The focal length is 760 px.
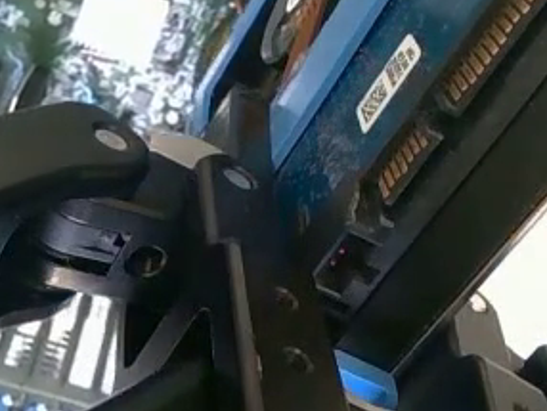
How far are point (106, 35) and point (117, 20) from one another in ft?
0.04

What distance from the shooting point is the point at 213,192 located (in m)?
0.11

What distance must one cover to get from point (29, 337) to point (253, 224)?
41.9cm

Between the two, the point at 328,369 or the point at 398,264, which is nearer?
the point at 328,369

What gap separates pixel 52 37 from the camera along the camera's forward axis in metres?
0.45

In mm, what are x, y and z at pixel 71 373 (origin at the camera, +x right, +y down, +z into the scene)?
(-126, 105, 476)

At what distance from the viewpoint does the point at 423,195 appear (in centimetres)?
10.4

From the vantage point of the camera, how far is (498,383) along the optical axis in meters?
0.10

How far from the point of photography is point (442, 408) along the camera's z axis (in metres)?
0.11

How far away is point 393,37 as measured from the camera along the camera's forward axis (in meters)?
0.12

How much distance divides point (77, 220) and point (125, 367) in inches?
0.87

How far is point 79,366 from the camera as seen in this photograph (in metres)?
0.48

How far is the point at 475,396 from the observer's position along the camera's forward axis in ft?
0.32

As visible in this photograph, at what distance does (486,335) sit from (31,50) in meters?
0.40

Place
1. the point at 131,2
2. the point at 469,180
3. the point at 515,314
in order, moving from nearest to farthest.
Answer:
1. the point at 469,180
2. the point at 131,2
3. the point at 515,314

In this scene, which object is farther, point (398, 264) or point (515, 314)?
point (515, 314)

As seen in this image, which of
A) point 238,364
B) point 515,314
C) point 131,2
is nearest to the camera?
point 238,364

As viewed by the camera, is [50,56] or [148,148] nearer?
[148,148]

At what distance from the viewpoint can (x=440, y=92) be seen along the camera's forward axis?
10.2 centimetres

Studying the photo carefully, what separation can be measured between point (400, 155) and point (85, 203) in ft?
0.14

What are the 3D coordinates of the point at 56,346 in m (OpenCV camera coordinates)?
(-0.139, 0.090, 0.489)

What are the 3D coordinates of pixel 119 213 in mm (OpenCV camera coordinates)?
(-21, 1, 103)

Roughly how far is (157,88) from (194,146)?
1.158ft
